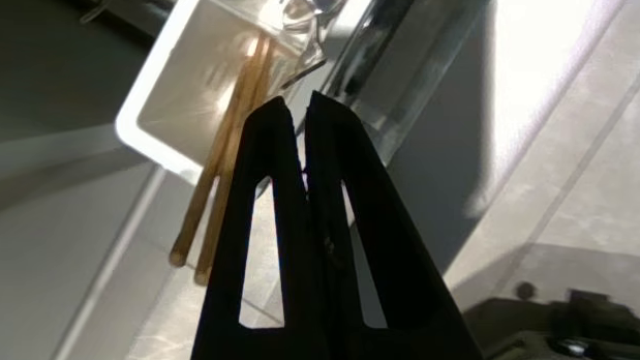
In terms of distance from the camera, does pixel 60,180 exceed pixel 480,247? Format: JSON
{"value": false}
farther from camera: pixel 54,159 than pixel 78,216? Format: JSON
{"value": false}
Can you tell me which is farther away, pixel 611,298 or pixel 561,328? Format: JSON
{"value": "pixel 611,298"}
What is the direct line distance between pixel 54,159 and pixel 480,247, in mm? Format: JSON
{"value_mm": 661}
